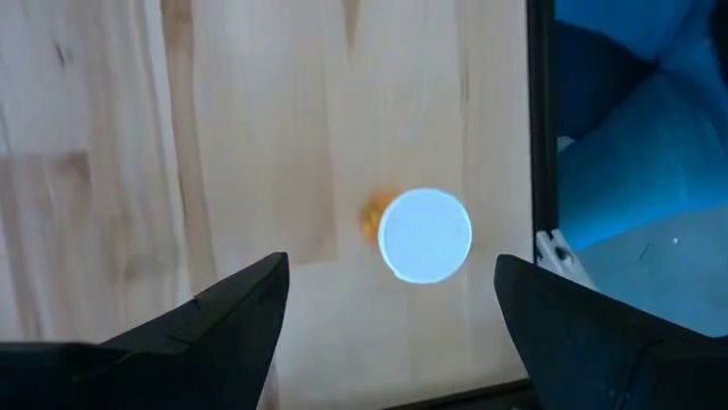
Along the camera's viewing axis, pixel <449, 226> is 8in out.
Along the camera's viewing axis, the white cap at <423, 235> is 8in out.
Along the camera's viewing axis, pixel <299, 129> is 9in out.
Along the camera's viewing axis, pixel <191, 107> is 9in out.
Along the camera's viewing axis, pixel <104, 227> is 8in out.
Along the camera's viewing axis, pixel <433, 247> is 8in out.
